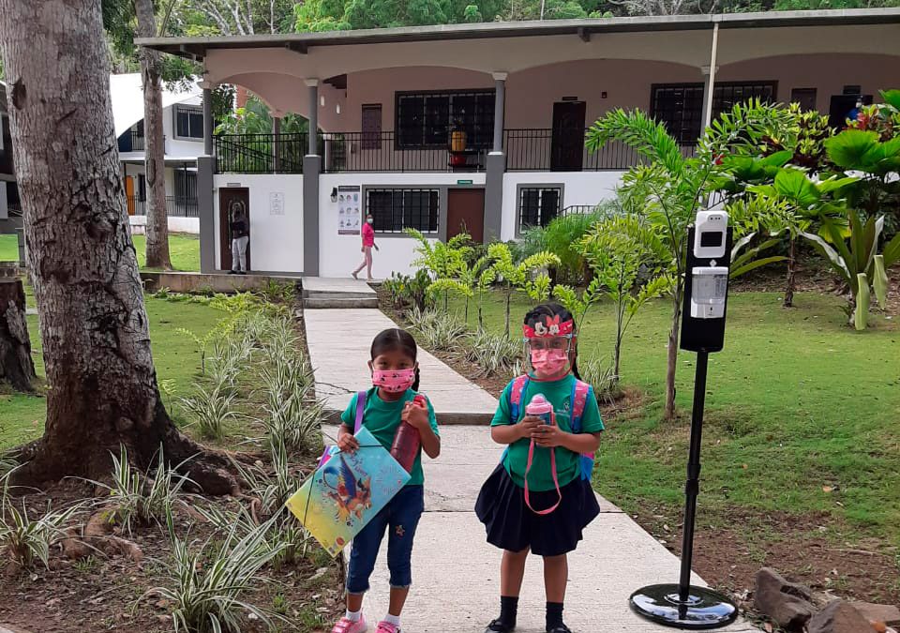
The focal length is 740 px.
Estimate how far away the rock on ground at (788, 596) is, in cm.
337.1
